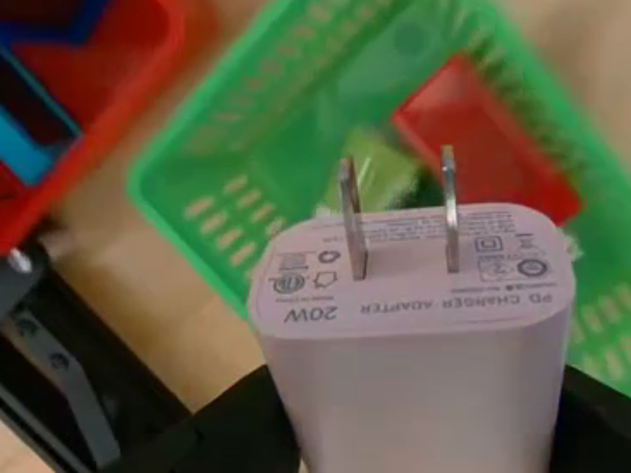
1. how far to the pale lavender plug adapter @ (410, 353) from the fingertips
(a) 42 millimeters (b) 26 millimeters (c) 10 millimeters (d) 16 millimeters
a
